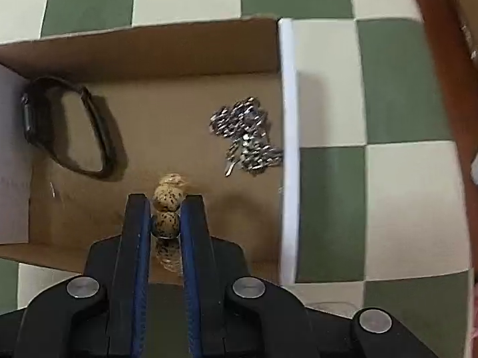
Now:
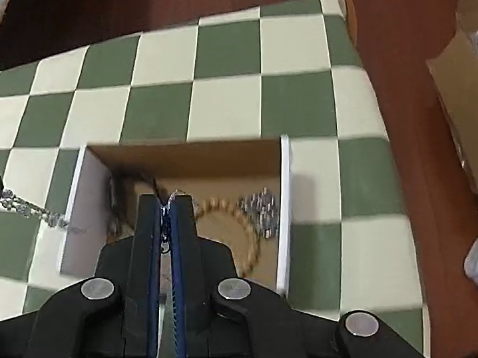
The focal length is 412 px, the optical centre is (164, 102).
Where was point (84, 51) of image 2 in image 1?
out of view
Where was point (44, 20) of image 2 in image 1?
out of view
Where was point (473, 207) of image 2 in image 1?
out of view
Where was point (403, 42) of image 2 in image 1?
out of view
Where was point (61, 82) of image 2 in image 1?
out of view
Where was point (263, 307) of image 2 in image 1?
on the gripper
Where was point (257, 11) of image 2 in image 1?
out of view
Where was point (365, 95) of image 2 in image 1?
out of view
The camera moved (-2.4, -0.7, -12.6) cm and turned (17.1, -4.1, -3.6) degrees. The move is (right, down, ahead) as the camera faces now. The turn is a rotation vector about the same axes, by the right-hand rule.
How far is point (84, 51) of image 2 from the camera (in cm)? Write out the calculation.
Same point in image 1: out of view, so can't triangulate
Depth by eye ≈ 52.8 cm
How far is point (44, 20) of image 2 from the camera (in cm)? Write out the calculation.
Same point in image 1: out of view, so can't triangulate
Depth by eye ≈ 133.6 cm
